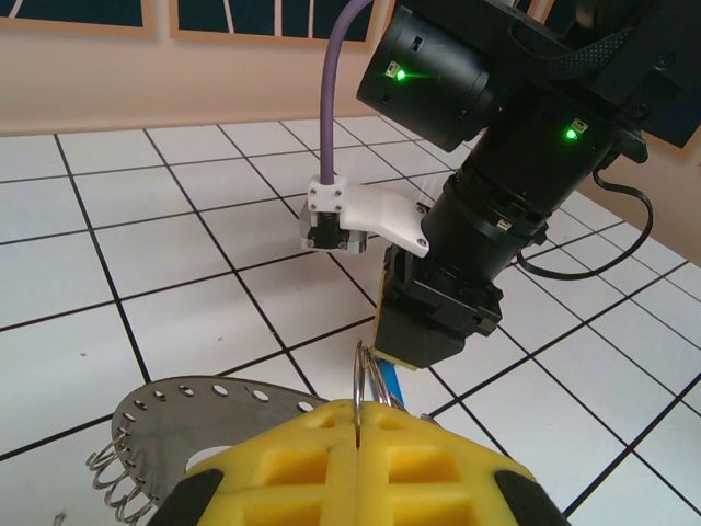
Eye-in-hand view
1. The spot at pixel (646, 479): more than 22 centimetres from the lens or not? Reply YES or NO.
YES
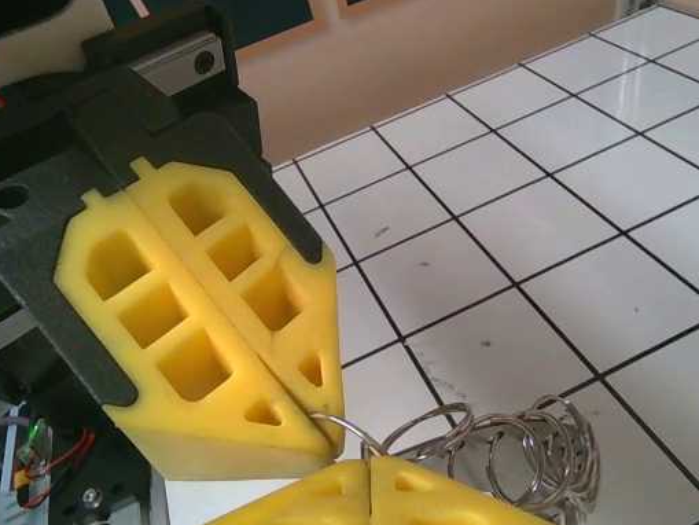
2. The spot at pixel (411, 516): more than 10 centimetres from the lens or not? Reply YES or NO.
NO
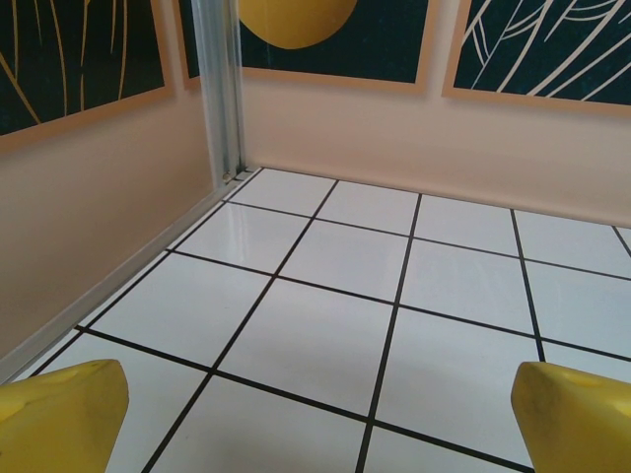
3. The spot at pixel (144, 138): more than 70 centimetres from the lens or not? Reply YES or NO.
NO
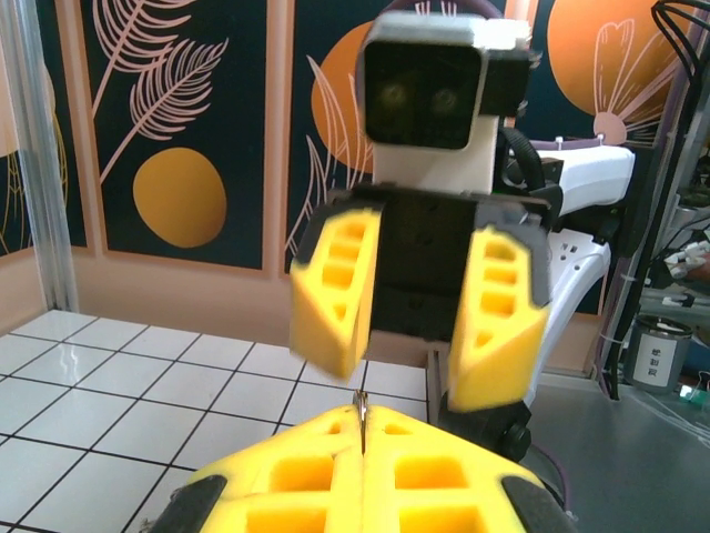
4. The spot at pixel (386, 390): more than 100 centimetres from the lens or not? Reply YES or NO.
NO
